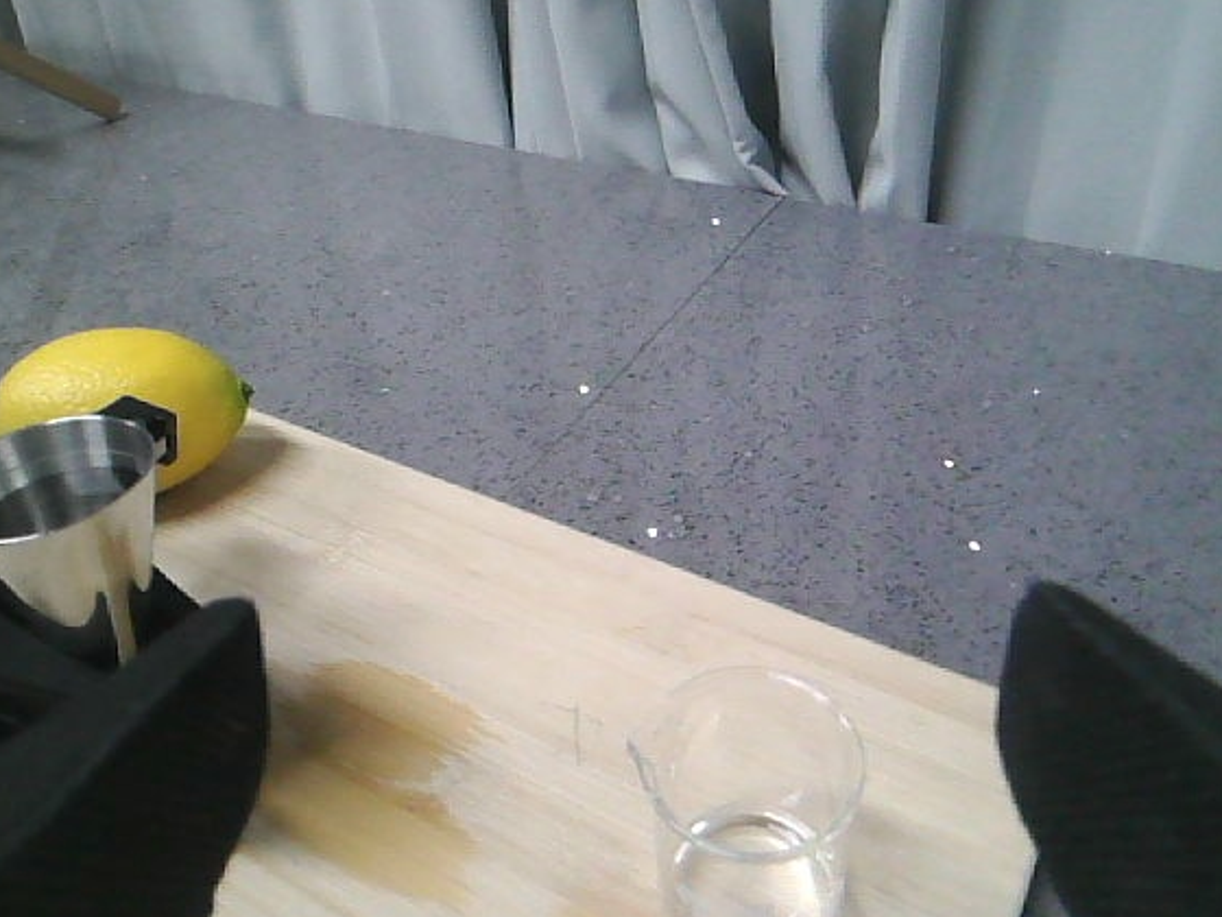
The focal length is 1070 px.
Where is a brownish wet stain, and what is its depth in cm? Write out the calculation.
Location: (365, 739)
Edges: (353, 873), (400, 673)
Size in pixels = √((400 − 353)² + (873 − 673)²) = 205 px
Real size ≈ 6.3 cm
Distance = focal length × real size / size in pixels = 1070 × 6.3 / 205 = 32.9 cm
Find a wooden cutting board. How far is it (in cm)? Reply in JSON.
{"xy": [472, 651], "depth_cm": 34.4}
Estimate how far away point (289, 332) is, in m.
0.547
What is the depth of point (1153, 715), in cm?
8.7
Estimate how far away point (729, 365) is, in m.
0.506
